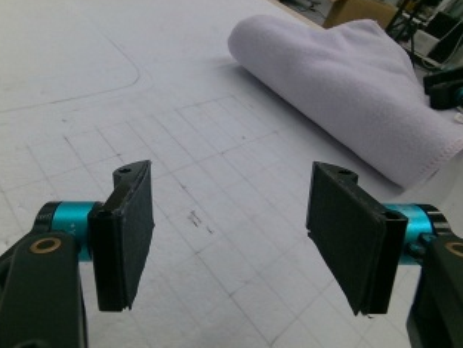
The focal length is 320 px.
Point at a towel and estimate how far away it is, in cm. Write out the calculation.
Pixel: (338, 70)
Endpoints: (273, 16), (452, 157)
Size in the image = sqrt((452 - 273)^2 + (157 - 16)^2) = 228 px
Actual size: about 17.5 cm
Distance = focal length * actual size / size in the image = 320 * 17.5 / 228 = 24.6 cm
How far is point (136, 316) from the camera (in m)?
0.123
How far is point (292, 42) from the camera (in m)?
0.252
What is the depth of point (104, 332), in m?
0.116
